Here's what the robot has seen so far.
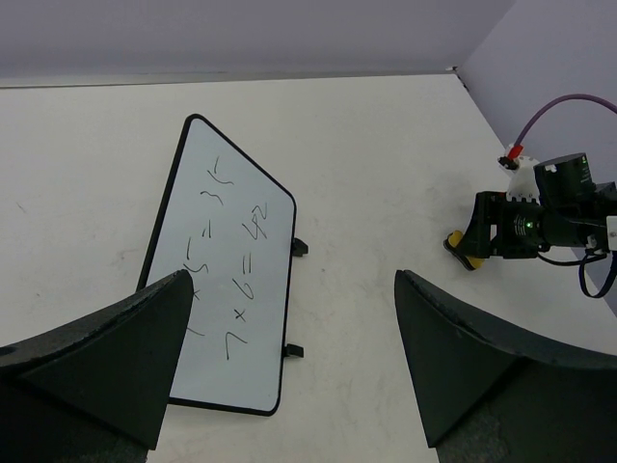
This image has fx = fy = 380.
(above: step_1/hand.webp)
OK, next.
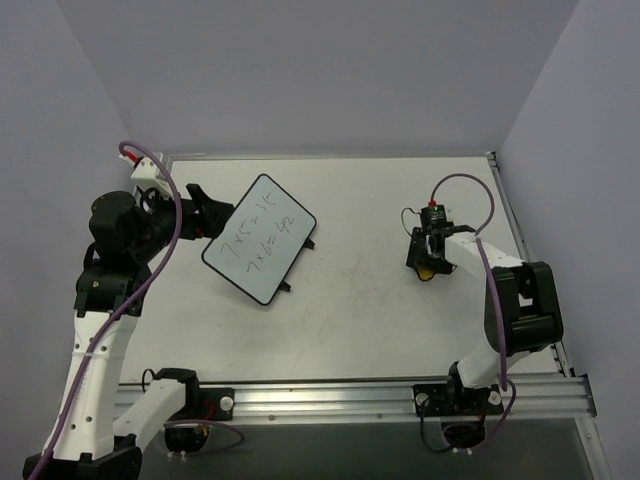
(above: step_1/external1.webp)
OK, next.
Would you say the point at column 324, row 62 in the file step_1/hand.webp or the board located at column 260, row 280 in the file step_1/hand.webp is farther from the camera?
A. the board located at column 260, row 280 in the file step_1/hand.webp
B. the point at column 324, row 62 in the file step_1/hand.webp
B
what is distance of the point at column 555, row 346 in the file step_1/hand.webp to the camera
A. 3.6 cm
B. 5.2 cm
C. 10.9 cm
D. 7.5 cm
D
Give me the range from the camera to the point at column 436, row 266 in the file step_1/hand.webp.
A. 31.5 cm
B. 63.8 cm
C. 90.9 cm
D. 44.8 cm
B
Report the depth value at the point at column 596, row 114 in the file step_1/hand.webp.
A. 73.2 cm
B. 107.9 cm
A
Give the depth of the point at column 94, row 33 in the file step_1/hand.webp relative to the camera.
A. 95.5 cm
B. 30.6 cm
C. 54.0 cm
C
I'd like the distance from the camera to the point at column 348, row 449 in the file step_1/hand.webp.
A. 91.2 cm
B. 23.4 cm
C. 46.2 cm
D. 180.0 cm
C
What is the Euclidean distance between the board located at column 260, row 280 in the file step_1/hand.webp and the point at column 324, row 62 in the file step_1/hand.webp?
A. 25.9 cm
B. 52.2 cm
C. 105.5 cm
B
